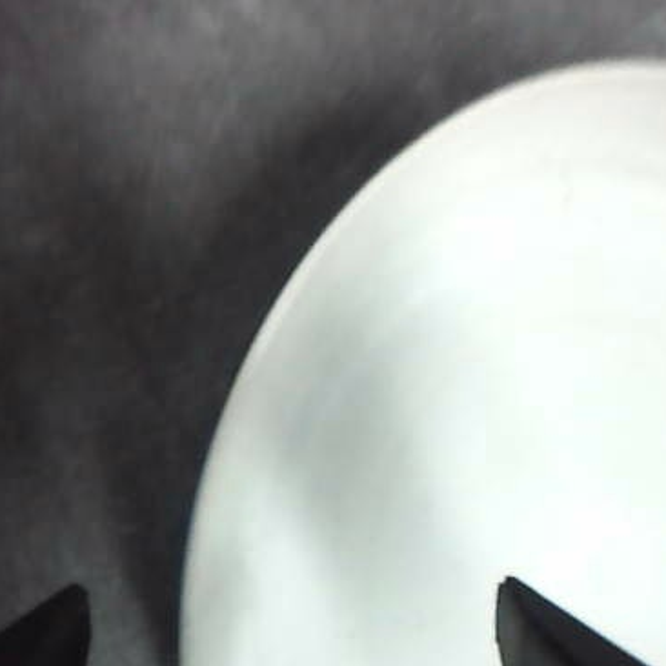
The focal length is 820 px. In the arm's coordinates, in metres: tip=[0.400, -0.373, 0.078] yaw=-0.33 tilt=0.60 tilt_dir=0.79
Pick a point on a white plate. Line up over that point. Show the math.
White plate: at (559, 361)
Spot straight below the gripper: (250, 595)
Offset right in the picture ~ 0.075 m
Offset up in the picture ~ 0.051 m
Picture right, in the arm's axes = (cos(yaw), sin(yaw)) = (cos(-0.33), sin(-0.33)) = (0.946, -0.324)
Picture up, in the arm's axes = (-sin(yaw), cos(yaw)) = (0.324, 0.946)
Move = offset right * picture right + offset up * picture up = 0.075 * (0.946, -0.324) + 0.051 * (0.324, 0.946) = (0.087, 0.024) m
Goal = tip + move = (0.400, -0.373) + (0.087, 0.024) = (0.487, -0.349) m
Distance to move = sqrt(0.087**2 + 0.024**2) = 0.090 m
Lined up before moving (within 0.02 m)? 0.090 >= 0.02, so no
